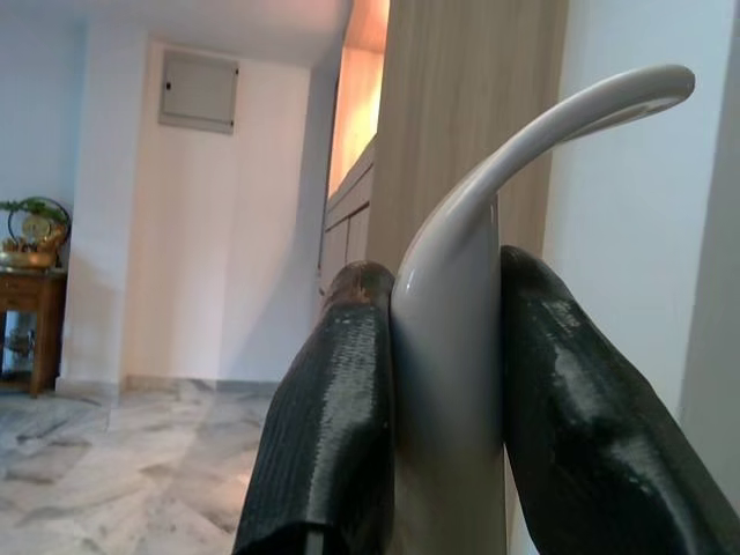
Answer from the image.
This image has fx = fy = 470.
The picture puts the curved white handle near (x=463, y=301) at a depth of 7.5 centimeters.
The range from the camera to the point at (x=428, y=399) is 7.7 centimeters.
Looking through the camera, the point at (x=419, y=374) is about 7.6 centimeters away.
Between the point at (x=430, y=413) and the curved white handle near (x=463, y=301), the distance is 1.9 centimeters.
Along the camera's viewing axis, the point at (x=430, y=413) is 7.7 centimeters out.
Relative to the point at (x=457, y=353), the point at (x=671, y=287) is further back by 71.4 centimeters.
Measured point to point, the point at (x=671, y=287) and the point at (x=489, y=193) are 86.3 centimeters apart.
